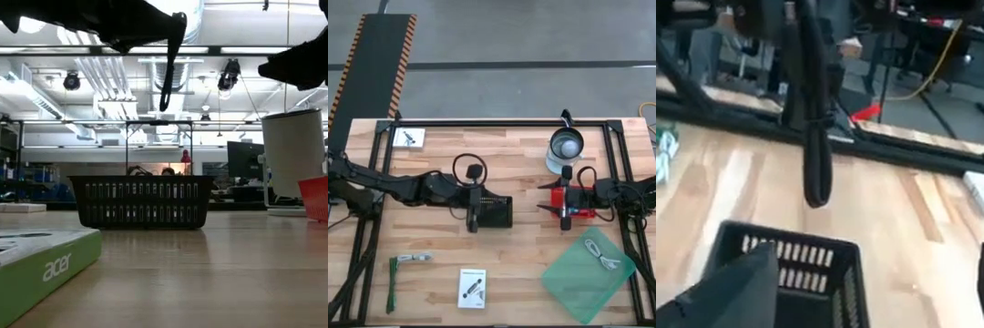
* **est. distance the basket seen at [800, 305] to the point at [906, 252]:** 15.7 cm
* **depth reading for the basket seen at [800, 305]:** 35.7 cm
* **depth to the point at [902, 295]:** 40.2 cm
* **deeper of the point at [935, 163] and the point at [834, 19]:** The point at [935, 163]
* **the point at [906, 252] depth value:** 46.7 cm
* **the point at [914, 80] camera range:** 430.7 cm
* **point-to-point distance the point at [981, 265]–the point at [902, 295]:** 31.9 cm
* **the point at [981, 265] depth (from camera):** 10.1 cm
